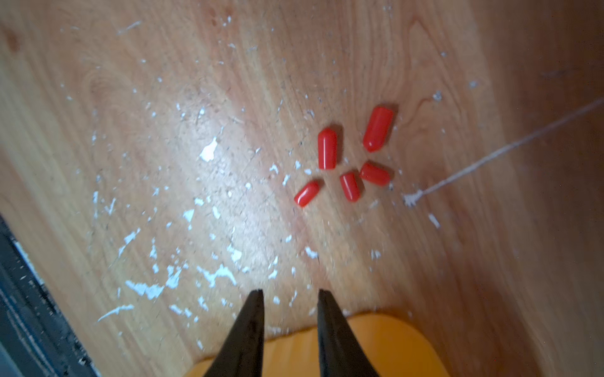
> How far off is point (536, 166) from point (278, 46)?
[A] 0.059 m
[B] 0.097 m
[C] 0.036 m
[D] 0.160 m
[D]
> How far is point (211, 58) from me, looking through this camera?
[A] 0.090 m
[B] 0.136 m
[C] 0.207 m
[B]
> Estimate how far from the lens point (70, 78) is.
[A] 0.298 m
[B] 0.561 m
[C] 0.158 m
[C]
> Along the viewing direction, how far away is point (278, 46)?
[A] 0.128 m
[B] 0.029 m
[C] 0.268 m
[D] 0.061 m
[A]
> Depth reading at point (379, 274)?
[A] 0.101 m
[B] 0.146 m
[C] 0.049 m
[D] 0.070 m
[B]
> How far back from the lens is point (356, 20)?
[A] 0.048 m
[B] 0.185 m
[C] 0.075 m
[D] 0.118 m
[D]
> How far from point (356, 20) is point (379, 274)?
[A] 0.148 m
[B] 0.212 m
[A]
